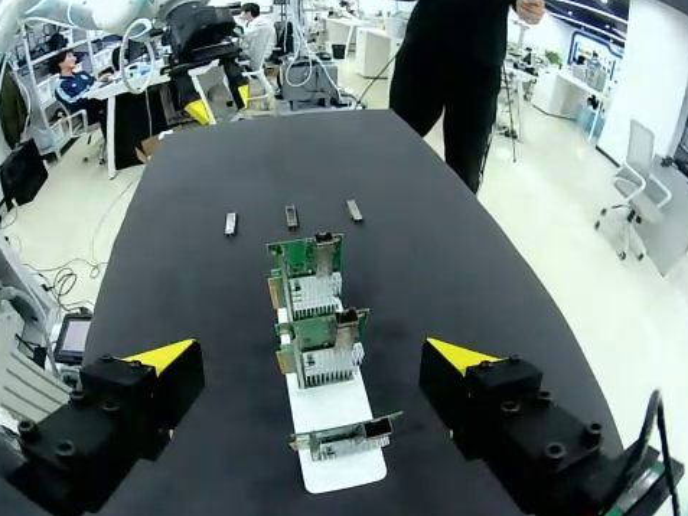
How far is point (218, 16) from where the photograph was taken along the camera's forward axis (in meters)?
0.272

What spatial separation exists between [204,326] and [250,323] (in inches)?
2.39

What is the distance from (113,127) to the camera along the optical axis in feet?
5.480

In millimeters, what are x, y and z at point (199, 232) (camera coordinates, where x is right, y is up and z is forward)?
(-235, 39, 459)

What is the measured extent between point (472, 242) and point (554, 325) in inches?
7.37

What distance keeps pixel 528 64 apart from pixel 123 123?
3.665 metres

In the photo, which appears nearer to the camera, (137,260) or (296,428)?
(296,428)

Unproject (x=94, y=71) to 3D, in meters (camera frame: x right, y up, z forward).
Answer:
(-2.097, 1.564, 1.551)

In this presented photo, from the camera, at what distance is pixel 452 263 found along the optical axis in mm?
430

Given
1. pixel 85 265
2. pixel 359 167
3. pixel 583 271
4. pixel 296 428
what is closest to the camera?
pixel 296 428

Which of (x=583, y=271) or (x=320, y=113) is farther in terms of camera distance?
(x=583, y=271)

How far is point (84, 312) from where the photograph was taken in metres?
1.060

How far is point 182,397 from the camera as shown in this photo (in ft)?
0.263

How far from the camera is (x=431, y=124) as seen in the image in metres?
1.137

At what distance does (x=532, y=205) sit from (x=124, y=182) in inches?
119.77

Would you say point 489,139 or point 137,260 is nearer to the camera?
point 137,260

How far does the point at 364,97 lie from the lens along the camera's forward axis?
3011 millimetres

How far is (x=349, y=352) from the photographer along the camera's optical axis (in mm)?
240

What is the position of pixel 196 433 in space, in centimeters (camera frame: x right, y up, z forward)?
(-15.1, -19.0, 25.8)

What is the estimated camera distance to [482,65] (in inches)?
31.86

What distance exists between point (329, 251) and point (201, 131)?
674 millimetres

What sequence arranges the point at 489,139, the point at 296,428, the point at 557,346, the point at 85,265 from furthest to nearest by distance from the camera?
the point at 85,265 > the point at 489,139 > the point at 557,346 > the point at 296,428

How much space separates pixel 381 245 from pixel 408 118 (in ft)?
2.870
